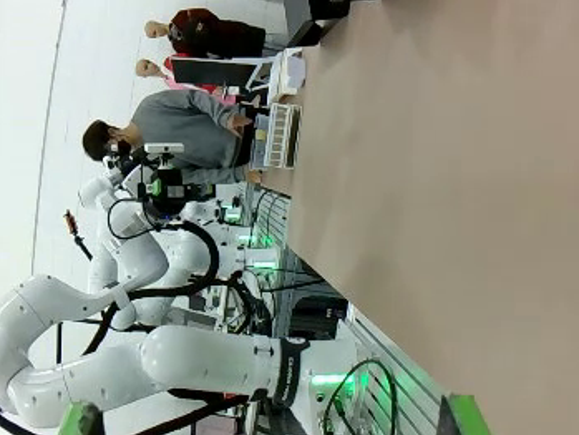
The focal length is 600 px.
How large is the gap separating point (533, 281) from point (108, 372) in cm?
82.4

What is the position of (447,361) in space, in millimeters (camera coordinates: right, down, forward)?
(122, 109, 443)

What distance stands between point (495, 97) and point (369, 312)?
30.5 cm

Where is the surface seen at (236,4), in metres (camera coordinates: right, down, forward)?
(-0.442, -1.859, 5.004)

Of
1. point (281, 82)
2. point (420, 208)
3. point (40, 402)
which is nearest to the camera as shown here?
point (420, 208)

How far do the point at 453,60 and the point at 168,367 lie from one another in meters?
0.69

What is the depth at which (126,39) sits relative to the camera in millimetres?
4723

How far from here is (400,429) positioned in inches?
33.47

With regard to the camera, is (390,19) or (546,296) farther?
(390,19)

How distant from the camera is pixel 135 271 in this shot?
1.25 meters

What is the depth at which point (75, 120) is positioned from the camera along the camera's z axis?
15.415ft

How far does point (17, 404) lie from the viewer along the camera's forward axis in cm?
96.0

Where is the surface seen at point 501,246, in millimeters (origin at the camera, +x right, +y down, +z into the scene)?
(143, 18, 388)

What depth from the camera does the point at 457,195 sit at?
47.0 centimetres

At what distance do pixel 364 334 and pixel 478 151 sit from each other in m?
0.69

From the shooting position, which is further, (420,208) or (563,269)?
(420,208)

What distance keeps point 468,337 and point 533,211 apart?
112mm

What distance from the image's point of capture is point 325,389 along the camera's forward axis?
3.393ft

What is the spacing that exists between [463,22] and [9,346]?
3.014ft

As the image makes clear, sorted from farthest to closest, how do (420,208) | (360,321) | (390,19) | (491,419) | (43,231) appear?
1. (43,231)
2. (360,321)
3. (390,19)
4. (420,208)
5. (491,419)

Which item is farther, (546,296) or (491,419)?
(491,419)

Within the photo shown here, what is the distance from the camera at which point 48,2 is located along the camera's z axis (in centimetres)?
442.1

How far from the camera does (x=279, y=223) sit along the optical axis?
2.30 metres
